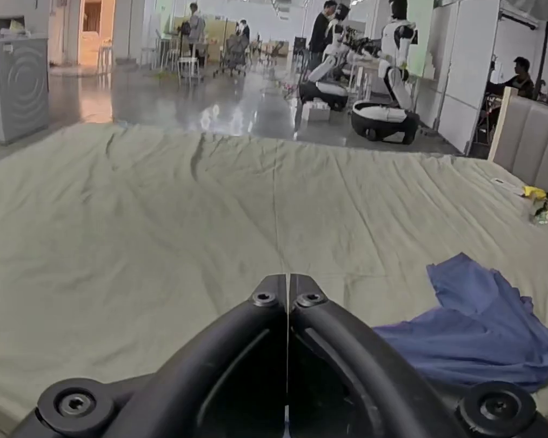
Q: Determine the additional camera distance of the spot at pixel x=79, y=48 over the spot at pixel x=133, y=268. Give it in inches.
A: 196.6
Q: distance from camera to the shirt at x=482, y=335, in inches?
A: 16.8
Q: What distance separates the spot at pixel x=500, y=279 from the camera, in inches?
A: 20.6
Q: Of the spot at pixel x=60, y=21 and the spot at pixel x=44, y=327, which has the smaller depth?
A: spot at pixel x=44, y=327
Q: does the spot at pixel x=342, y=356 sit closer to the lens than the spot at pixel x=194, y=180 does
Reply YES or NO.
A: YES
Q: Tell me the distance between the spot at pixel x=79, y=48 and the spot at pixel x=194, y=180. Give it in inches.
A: 291.2
